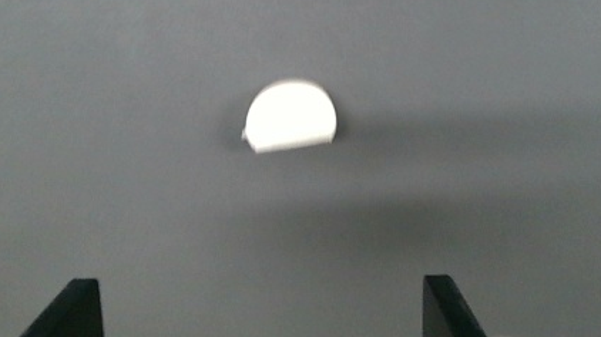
Wider than 3cm? I mean the bun at [291, 115]. True or false? True.
